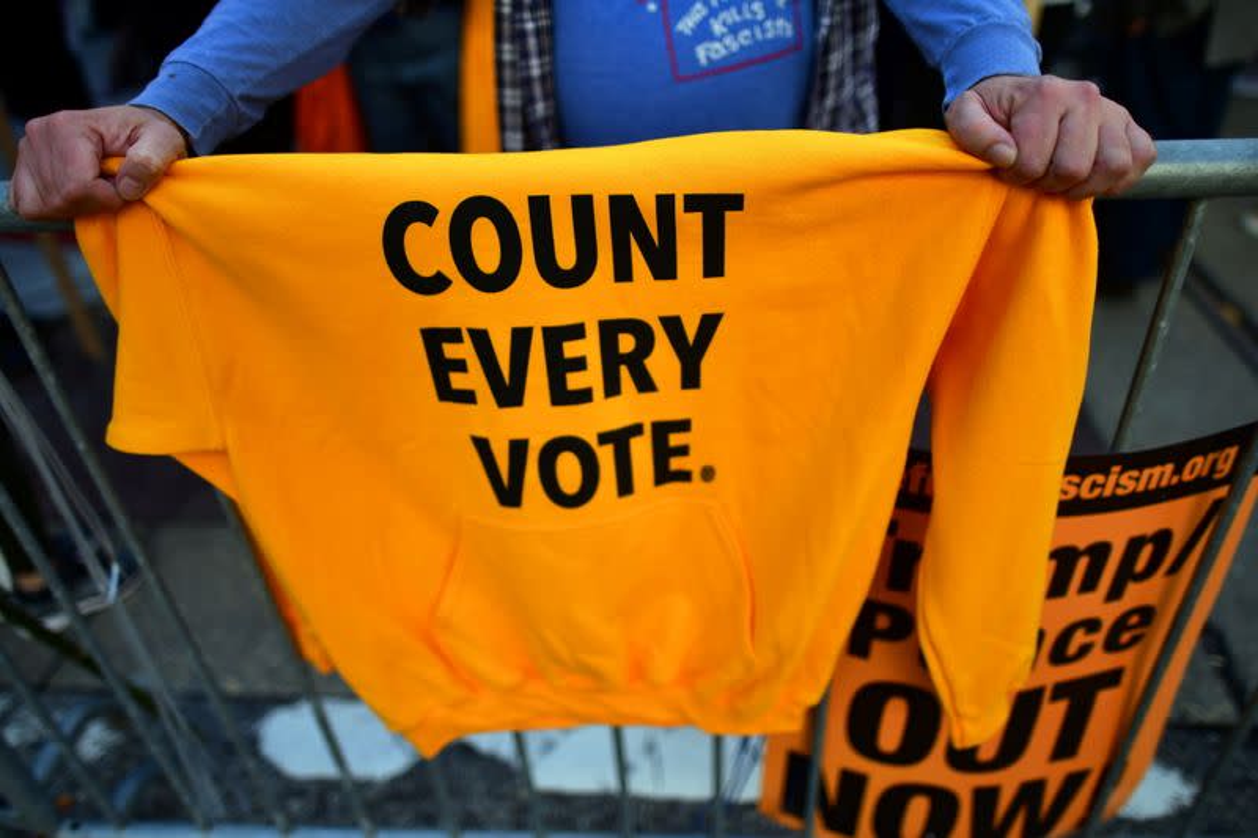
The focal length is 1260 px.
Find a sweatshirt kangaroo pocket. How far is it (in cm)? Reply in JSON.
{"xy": [599, 601], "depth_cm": 101.4}
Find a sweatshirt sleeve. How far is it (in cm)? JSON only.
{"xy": [1002, 453], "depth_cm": 88.3}
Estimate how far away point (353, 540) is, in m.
1.006
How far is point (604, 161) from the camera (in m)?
0.828
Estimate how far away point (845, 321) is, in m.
0.890
